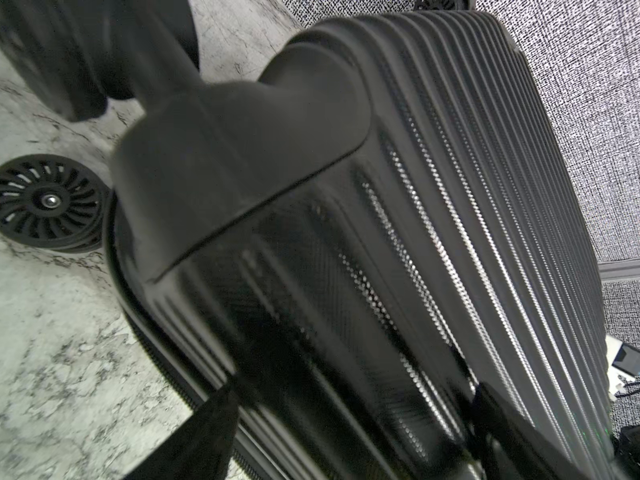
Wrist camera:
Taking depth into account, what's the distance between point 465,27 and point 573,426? Around 227mm
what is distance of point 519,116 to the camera Around 180mm
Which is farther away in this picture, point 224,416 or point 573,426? Point 573,426
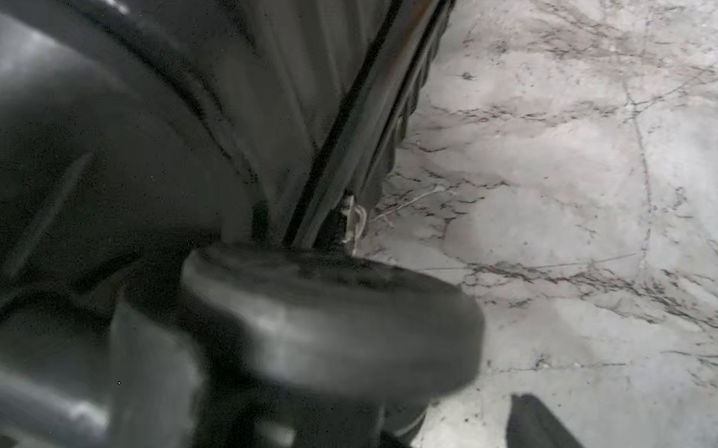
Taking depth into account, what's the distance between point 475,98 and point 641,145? Around 100mm
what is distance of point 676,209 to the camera Around 263mm
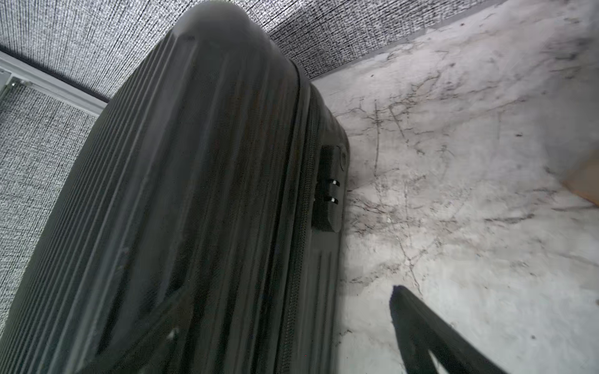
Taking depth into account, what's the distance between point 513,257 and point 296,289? Around 174mm
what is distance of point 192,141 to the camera Around 112mm
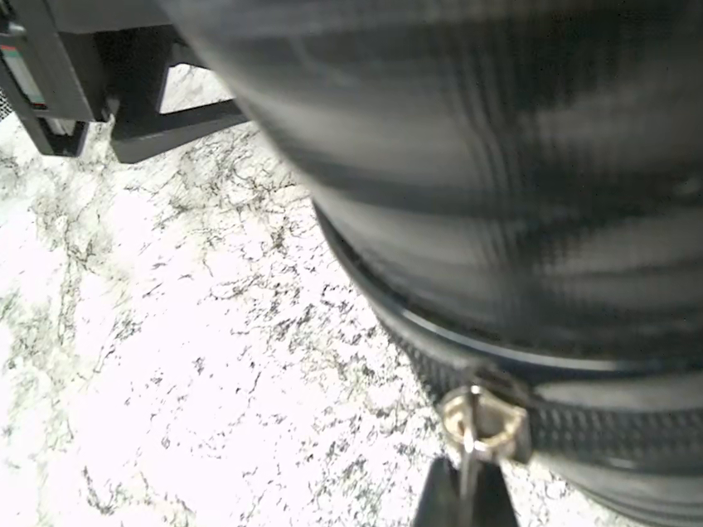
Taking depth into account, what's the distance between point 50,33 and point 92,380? Around 210mm
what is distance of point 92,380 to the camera Around 344mm
